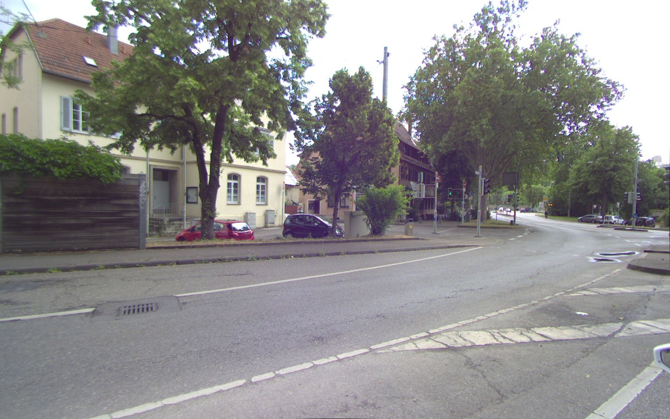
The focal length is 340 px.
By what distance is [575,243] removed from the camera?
16.1 meters

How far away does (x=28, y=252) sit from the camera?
27.2ft

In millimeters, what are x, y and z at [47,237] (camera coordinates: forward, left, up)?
(8770, 7413, -626)

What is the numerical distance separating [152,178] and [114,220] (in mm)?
15804

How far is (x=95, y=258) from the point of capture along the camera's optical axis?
7.91 m

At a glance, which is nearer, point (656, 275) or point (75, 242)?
point (656, 275)

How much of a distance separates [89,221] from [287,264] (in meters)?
5.53

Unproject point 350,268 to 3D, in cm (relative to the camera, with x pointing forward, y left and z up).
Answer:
(832, -31, -132)

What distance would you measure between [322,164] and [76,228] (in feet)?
29.6

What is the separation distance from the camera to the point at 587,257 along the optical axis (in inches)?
446

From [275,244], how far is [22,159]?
6.67 m

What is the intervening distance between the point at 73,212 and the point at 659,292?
1336 centimetres

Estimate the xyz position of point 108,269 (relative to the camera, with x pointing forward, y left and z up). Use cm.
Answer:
(740, 495, -118)

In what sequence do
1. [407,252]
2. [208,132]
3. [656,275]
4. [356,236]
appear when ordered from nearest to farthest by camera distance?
[656,275]
[407,252]
[356,236]
[208,132]

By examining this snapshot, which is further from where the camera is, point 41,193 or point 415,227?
point 415,227

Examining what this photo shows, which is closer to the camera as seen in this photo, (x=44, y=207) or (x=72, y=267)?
(x=72, y=267)

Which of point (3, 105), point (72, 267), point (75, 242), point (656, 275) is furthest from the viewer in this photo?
point (3, 105)

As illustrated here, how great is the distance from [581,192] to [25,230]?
83.9 metres

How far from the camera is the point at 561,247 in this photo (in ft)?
46.1

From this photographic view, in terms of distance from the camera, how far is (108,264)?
7.77m

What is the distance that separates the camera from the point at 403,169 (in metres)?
38.5

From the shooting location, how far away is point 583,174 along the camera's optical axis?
6582cm

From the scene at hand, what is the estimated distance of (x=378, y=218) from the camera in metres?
15.5
